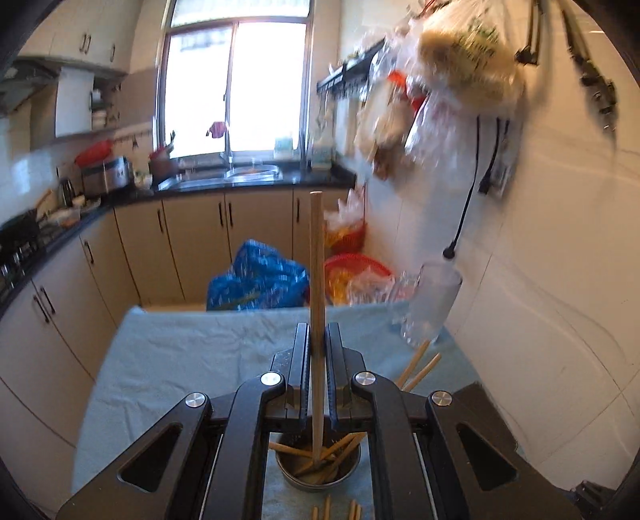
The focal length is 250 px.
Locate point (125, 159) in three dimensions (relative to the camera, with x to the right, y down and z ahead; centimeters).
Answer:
(-118.1, -65.6, 105.4)

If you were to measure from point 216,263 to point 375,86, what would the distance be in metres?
1.24

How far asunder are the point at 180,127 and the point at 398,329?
6.304ft

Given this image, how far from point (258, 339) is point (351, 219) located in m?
0.82

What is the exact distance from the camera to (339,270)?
0.92 meters

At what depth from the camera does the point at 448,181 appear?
1.675 feet

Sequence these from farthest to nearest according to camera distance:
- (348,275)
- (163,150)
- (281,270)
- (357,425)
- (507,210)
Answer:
1. (163,150)
2. (348,275)
3. (281,270)
4. (507,210)
5. (357,425)

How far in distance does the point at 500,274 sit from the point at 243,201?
1.18m

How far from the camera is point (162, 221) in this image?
116.4 cm

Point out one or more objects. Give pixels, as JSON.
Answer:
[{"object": "dark cup", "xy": [319, 473]}, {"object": "window", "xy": [236, 88]}]

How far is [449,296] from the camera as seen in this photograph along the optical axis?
37.2cm

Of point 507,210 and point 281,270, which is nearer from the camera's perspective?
point 507,210

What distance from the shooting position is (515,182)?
0.37 m

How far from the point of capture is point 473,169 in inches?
18.42

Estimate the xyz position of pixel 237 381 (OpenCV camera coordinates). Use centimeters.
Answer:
(-12.8, 18.2, 34.6)

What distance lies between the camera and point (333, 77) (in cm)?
105.7

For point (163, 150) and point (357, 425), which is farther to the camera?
point (163, 150)

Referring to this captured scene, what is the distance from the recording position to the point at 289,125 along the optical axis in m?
1.60
